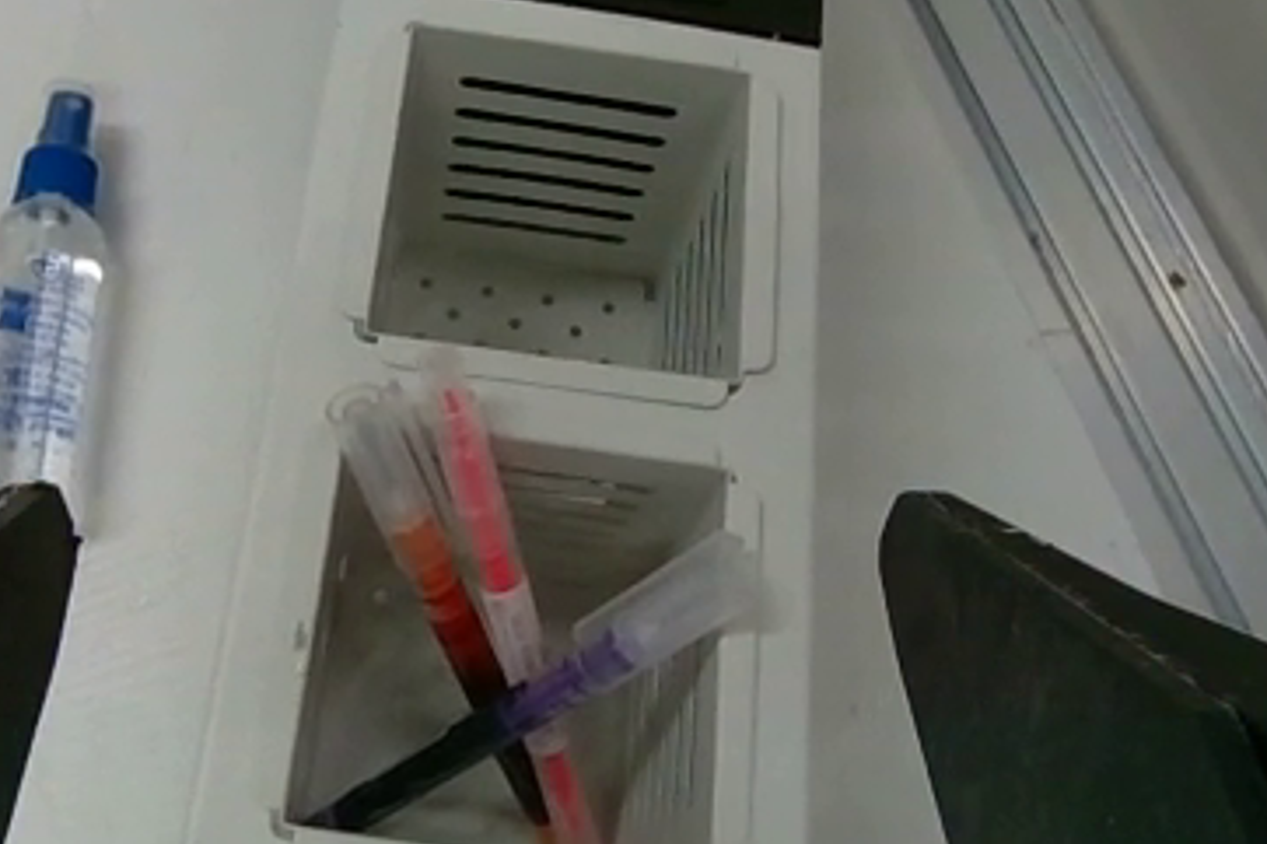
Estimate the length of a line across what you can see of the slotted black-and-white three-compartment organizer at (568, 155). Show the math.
Actual size ≈ 10.4 cm
Edges: (306, 204), (817, 228)
Size in the image = √((817 − 306)² + (228 − 204)²) = 512 px
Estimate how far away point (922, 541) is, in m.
0.135
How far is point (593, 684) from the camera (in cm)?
26.2
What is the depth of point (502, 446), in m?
0.264
